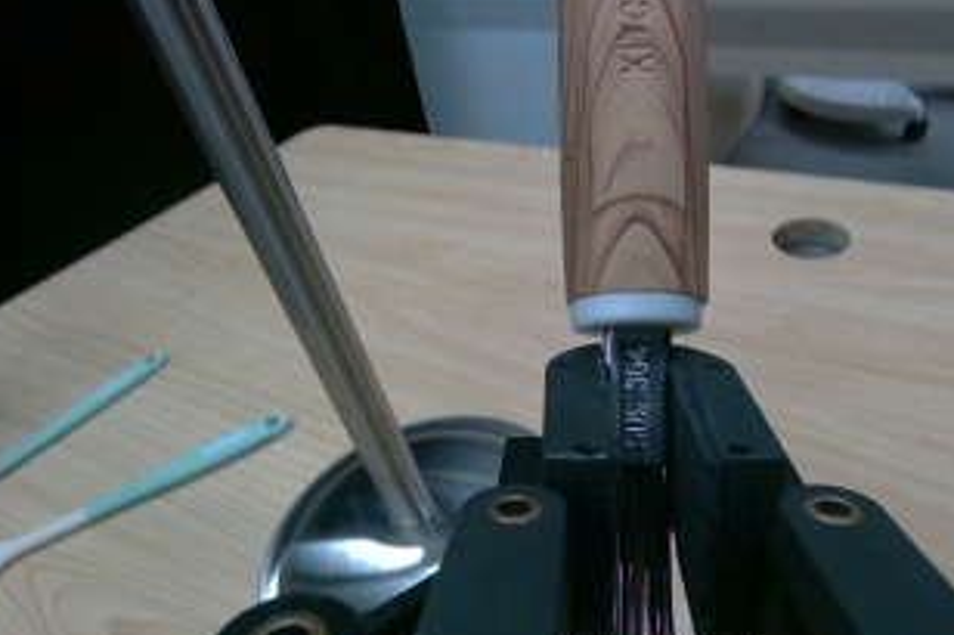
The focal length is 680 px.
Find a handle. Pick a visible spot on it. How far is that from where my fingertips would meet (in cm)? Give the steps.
Where the fingertips would meet: pixel (631, 398), depth ≈ 11.2 cm
Handle: pixel (630, 26), depth ≈ 9.9 cm
Forward = object depth - fingertip depth = 9.9 - 11.2 = -1.3 cm
Right of the fingertips ≈ -0.1 cm
Down from the fingertips ≈ -5.6 cm
Straight-line distance = sqrt(forward^2 + right^2 + down^2) = sqrt((-1.3)^2 + (-0.1)^2 + (-5.6)^2) = 5.7 cm
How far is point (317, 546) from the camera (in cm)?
29.5
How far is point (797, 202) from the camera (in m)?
0.477
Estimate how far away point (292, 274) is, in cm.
20.3
